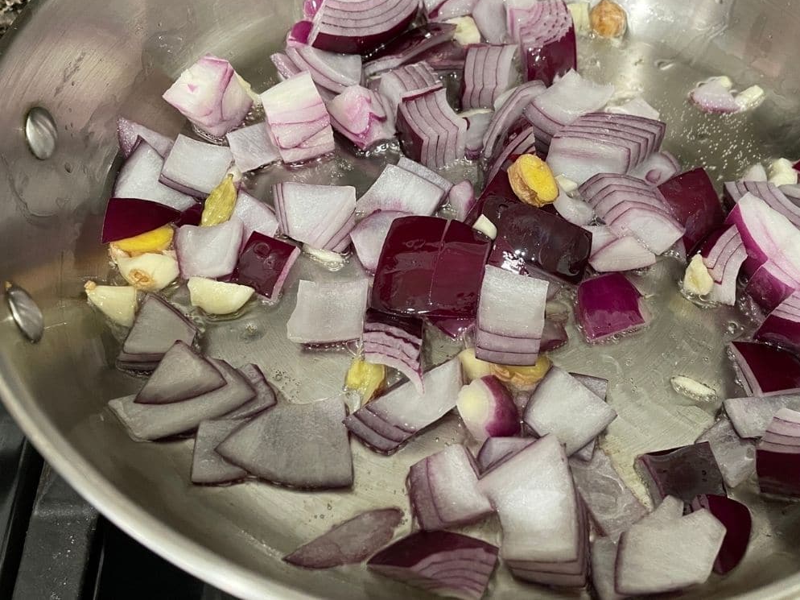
Input: What distance separates the red onion piece near (183, 410) from the camera? Round it. Don't use digits.
Output: Thirty-one centimetres.
Input: Can you measure pixel (787, 470) to the chopped red onion near (539, 515)? Round it. Don't use digits.
Output: Seven centimetres.
Input: The chopped red onion near (539, 515) is how far from the camera? Round it. Don't use digits.
Output: Thirty centimetres.
Input: In this photo, does the curved onion slice near (294, 445) lie less than 20 centimetres from the point the shot was taken from? True or false?
Output: False.
Input: I want to know how far pixel (787, 470) is from the camera. Round it. Don't use digits.
Output: Thirty-one centimetres.
